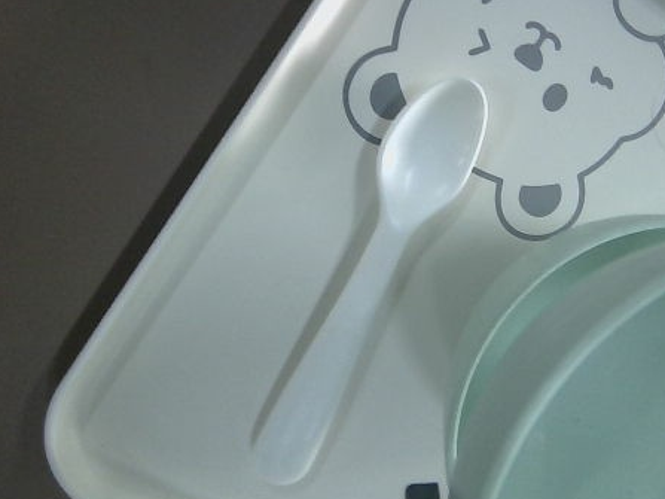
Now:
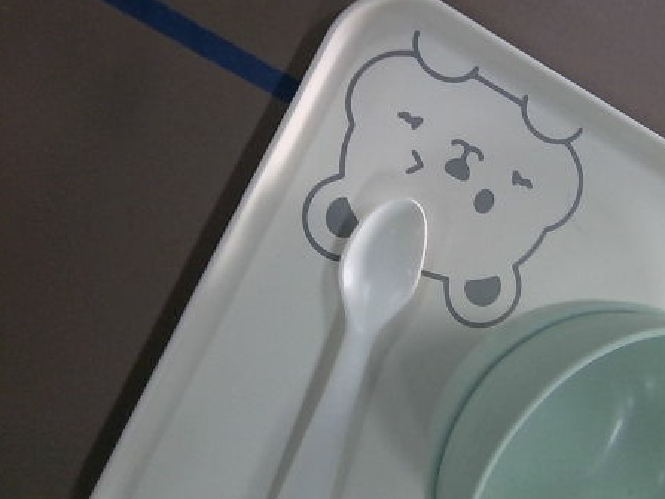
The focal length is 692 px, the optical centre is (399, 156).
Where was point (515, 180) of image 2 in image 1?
[594, 78]
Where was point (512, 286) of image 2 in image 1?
[574, 198]
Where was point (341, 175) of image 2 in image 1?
[393, 47]
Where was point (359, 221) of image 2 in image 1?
[408, 102]
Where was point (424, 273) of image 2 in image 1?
[476, 171]
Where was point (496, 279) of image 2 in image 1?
[556, 188]
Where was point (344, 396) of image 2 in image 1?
[371, 295]
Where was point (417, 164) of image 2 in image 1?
[483, 45]
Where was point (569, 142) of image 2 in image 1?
[662, 40]
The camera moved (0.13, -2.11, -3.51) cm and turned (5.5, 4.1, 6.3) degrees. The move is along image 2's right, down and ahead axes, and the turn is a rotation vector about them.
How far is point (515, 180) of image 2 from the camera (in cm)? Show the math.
In image 1: (594, 78)
Lens distortion: small
Without the rotation = (594, 78) rotated by (-5.5, -4.1, -6.3) degrees = (535, 128)
Disparity in y = 128 − 180 = -52 px
Pixels from centre = 128 − 156 = -28 px
Depth = (focal length × move down − pixels from centre × move ahead) / disparity = (692 × (-2.11) − (-28) × (-3.51)) / (-52) = (-1460.12 − 98.28) / (-52) = -1558.4 / (-52) = 30.0 cm
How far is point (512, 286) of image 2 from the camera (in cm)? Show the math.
In image 1: (574, 198)
Lens distortion: small
Without the rotation = (574, 198) rotated by (-5.5, -4.1, -6.3) degrees = (531, 247)
Disparity in y = 247 − 286 = -39 px
Pixels from centre = 247 − 156 = 91 px
Depth = (focal length × move down − pixels from centre × move ahead) / disparity = (692 × (-2.11) − 91 × (-3.51)) / (-39) = (-1460.12 − (-319.41)) / (-39) = -1140.71 / (-39) = 29.2 cm
